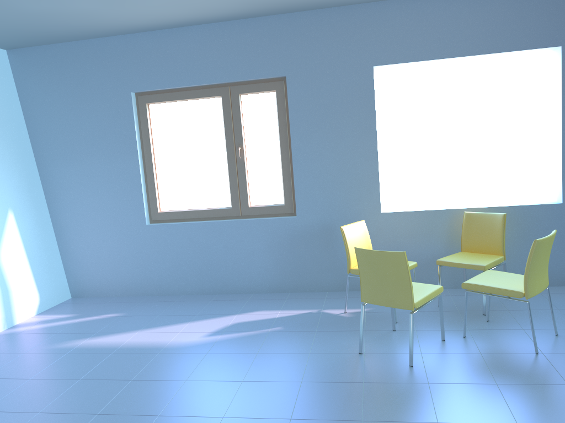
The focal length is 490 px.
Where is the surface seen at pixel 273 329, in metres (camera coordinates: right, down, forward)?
(-0.06, 0.89, 3.68)

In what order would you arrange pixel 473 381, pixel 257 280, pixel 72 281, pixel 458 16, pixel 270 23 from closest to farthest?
pixel 473 381, pixel 458 16, pixel 270 23, pixel 257 280, pixel 72 281

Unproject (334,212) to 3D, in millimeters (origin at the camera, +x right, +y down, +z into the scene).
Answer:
(464, 12, 4406)

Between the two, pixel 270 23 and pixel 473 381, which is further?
pixel 270 23

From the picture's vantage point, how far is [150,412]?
2.62 metres

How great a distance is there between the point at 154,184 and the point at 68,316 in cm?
143

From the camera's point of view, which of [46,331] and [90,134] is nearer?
[46,331]

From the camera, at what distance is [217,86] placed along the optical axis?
4511mm

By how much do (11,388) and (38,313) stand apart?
163 cm

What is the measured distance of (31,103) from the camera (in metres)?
4.78

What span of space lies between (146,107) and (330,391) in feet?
10.4

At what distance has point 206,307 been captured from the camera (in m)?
4.34

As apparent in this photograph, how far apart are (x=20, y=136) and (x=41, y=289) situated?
1.49 metres

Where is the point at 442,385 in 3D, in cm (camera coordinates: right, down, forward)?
(87, 95, 266)

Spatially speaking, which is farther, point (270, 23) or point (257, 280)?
point (257, 280)

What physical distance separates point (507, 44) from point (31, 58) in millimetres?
4307

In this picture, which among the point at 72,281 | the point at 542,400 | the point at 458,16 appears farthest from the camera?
the point at 72,281

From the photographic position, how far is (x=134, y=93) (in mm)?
4656

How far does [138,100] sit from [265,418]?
328 centimetres

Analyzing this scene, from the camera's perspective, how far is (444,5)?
4006 millimetres

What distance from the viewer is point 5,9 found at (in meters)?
3.55

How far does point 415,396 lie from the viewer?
256 cm

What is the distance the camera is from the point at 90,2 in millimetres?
3547
